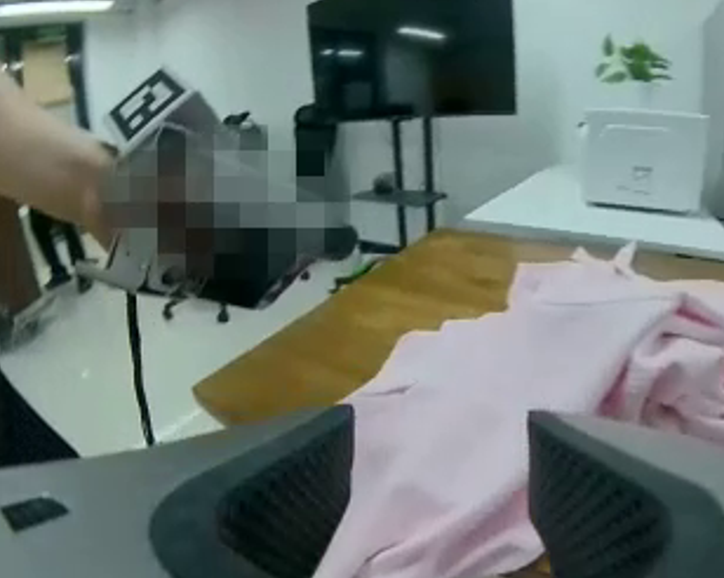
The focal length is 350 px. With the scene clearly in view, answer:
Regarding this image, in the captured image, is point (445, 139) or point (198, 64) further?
point (198, 64)

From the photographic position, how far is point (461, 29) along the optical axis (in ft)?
3.86

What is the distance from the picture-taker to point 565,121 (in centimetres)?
148.5

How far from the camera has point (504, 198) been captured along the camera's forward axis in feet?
3.09

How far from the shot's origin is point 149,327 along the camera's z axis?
92.83 inches

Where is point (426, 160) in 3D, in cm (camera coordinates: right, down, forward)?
(32.2, -66.5, 173.4)

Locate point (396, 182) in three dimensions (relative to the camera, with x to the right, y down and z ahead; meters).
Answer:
(0.180, -0.598, 1.921)

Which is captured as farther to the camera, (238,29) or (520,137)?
(238,29)

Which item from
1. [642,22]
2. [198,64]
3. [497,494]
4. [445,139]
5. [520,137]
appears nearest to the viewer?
[497,494]

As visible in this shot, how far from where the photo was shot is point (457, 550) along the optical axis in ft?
0.64

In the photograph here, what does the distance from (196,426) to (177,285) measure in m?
1.54

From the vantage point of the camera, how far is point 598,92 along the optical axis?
1.32 meters

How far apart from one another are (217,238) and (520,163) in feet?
6.28

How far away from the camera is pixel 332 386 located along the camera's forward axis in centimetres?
39.4

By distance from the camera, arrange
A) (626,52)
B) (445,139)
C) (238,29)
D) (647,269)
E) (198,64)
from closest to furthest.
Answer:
(647,269), (626,52), (445,139), (238,29), (198,64)

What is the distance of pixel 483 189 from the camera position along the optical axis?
1941mm

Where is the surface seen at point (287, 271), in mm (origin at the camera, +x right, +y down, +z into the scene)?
(-48, -11, 234)

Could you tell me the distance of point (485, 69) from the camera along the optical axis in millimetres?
1194

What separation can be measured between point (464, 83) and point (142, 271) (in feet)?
4.83

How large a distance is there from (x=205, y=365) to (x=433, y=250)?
1622 millimetres

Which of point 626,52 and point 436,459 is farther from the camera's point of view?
point 626,52

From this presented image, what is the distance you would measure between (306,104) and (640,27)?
2.23 meters

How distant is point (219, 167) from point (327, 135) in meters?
2.38
